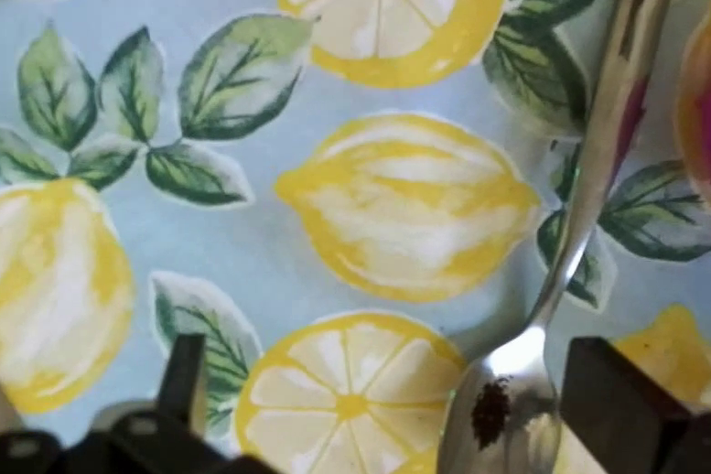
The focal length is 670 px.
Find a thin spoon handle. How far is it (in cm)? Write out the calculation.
Location: (634, 34)
Opposite edges: (587, 131), (630, 143)
Size in pixels = √((630 − 587)² + (143 − 131)²) = 45 px
True size ≈ 1.5 cm
Distance from the camera = focal length × true size ÷ size in pixels = 670 × 1.5 ÷ 45 = 22.3 cm
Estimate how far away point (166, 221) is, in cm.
22.6
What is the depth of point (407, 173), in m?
0.225
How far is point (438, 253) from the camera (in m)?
0.228
